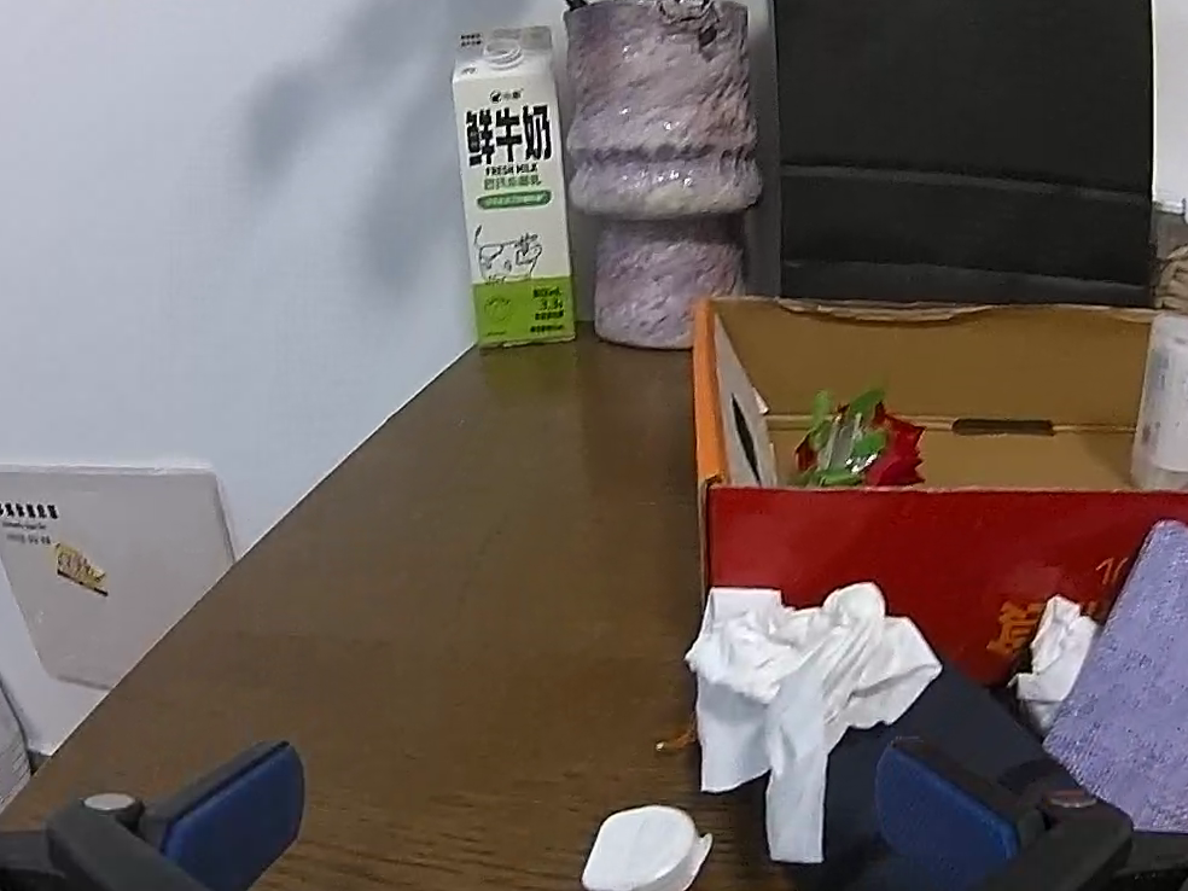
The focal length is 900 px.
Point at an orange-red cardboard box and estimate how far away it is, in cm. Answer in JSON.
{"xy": [1059, 551], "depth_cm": 23.5}
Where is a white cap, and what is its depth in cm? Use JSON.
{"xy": [642, 859], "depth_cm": 20.5}
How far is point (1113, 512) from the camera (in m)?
0.23
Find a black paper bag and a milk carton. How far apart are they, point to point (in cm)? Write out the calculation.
Black paper bag: pixel (962, 104), depth ≈ 50.5 cm
Milk carton: pixel (512, 201), depth ≈ 61.2 cm
Difference across the image ≈ 30.0 cm
Depth difference = 61.2 - 50.5 = 10.7 cm
Total distance = √(difference across the image² + depth difference²) = √(30.0² + 10.7²) = 31.9 cm
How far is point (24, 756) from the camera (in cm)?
123.0
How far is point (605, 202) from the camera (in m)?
0.58
